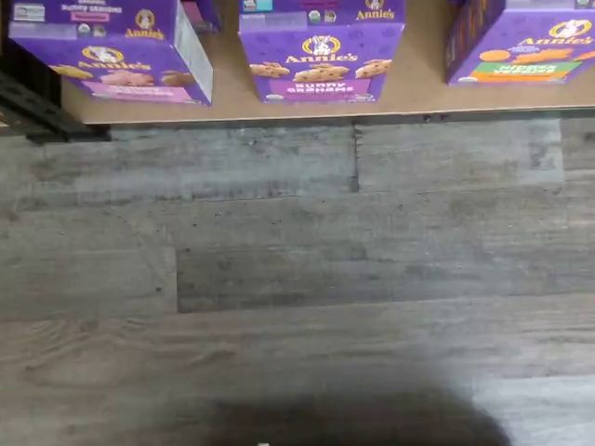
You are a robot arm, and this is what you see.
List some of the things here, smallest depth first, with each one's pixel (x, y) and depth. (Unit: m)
purple snack box: [145, 50], 0.486 m
purple snack box: [296, 50], 0.504 m
purple snack box: [490, 41], 0.532 m

